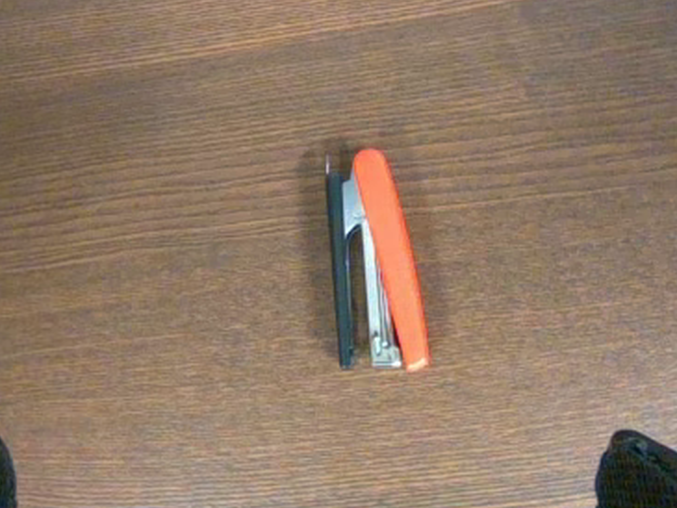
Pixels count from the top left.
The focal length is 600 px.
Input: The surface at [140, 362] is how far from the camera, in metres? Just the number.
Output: 0.303
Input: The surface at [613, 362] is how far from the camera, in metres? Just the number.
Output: 0.279
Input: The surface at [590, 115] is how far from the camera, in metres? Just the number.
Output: 0.297
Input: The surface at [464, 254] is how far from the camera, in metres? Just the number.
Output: 0.294
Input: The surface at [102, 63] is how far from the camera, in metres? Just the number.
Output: 0.333
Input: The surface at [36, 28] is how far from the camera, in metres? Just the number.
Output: 0.341
